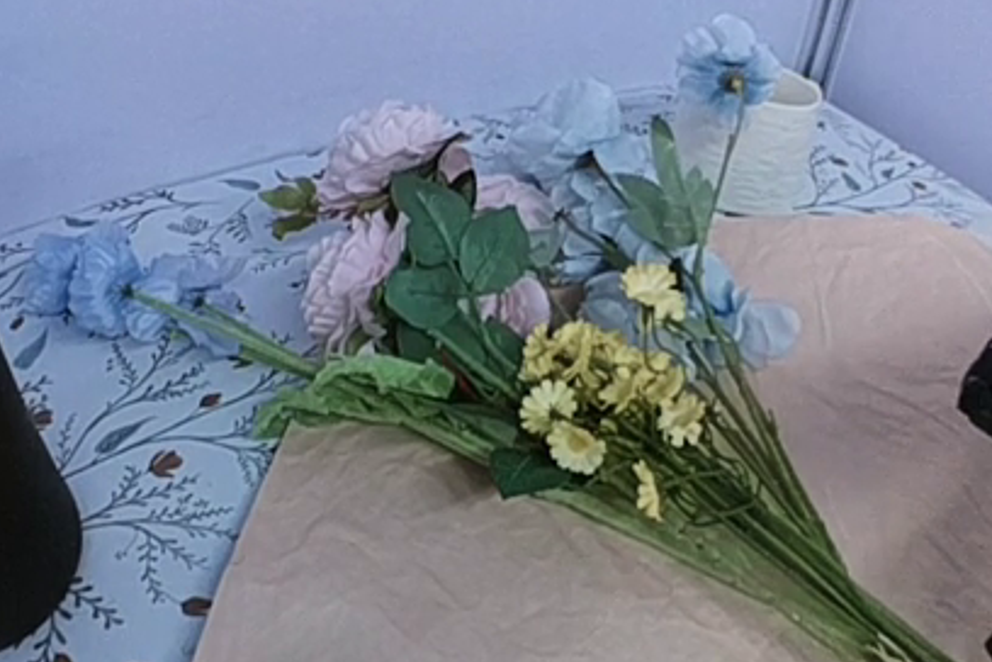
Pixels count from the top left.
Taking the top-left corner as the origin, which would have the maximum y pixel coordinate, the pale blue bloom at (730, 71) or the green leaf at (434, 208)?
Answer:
the green leaf
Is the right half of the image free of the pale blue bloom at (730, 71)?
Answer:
no
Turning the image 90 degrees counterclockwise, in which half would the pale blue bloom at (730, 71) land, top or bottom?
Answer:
top
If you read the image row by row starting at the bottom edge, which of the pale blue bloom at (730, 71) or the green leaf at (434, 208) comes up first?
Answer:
the green leaf
